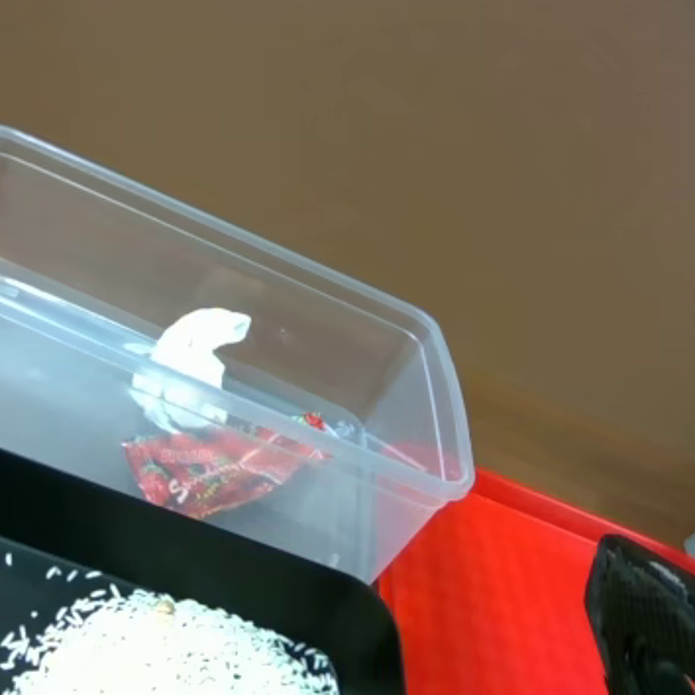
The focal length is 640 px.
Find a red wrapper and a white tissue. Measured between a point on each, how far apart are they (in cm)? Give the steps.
Red wrapper: at (201, 472), depth ≈ 27.6 cm
White tissue: at (211, 328), depth ≈ 38.0 cm
Gap in the image plane ≈ 6.5 cm
Depth gap = 38.0 − 27.6 = 10.4 cm
Distance = √(gap in the image plane² + depth gap²) = √(6.5² + 10.4²) = 12.3 cm
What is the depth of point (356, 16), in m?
0.510
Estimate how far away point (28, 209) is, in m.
0.409
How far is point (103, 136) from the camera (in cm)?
57.1
